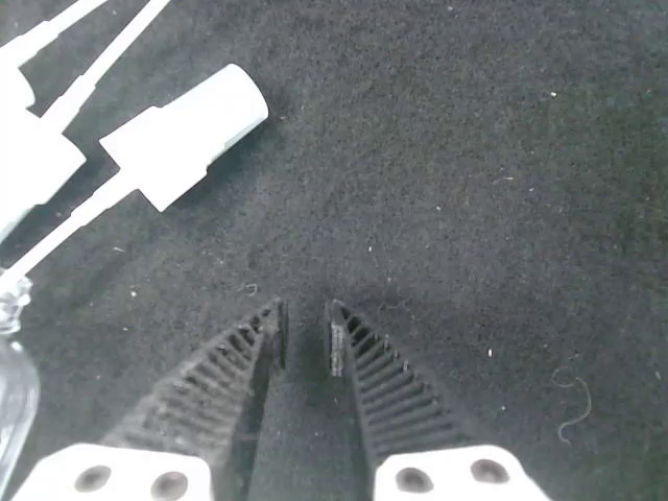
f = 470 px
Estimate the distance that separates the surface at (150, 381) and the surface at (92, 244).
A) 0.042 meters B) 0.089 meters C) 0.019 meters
A

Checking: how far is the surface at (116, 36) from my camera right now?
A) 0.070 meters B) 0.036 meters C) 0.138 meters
C

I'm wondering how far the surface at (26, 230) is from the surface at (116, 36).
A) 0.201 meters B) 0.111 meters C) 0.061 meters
C

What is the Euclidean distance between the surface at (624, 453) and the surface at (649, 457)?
0.008 meters

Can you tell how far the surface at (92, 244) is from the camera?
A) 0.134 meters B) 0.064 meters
A

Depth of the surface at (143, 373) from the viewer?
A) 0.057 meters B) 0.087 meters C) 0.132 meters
C

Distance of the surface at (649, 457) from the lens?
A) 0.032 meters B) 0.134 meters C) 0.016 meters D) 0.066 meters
B

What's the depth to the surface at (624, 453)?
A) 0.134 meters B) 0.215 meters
A

